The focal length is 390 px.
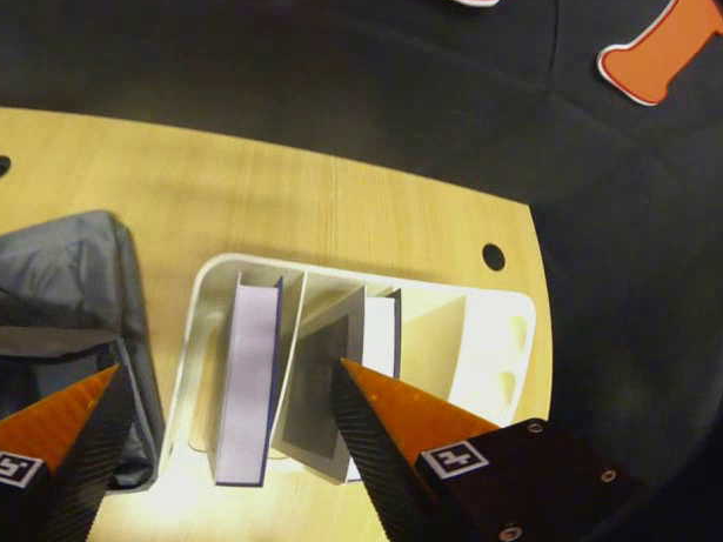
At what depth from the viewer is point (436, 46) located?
367 millimetres

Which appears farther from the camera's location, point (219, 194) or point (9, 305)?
point (219, 194)

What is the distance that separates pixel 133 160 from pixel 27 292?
287mm

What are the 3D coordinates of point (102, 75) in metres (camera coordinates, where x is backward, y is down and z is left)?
(-0.367, -0.313, 0.340)

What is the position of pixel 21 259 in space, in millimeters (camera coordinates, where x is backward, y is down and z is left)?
(-331, -2, 414)

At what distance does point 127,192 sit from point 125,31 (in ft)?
0.88

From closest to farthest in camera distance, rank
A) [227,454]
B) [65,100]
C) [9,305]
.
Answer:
1. [227,454]
2. [9,305]
3. [65,100]

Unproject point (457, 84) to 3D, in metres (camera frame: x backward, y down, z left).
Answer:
(-0.436, -0.261, -0.150)

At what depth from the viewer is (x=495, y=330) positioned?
0.40 meters

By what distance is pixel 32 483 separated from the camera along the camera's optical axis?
4.8cm

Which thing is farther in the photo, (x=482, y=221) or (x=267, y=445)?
(x=482, y=221)

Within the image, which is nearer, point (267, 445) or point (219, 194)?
point (267, 445)

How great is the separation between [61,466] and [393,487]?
0.298 feet

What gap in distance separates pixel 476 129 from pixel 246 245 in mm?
401

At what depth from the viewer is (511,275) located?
0.66 meters

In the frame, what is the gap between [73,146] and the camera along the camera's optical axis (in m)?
0.44

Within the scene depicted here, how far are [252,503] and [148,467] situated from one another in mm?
140

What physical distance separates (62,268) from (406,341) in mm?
431

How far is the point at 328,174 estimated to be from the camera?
0.59m

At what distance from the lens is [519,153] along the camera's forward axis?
58.8 cm

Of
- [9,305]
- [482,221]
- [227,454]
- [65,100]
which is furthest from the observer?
[482,221]

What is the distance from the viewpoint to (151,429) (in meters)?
0.36

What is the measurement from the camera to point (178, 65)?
37.3cm
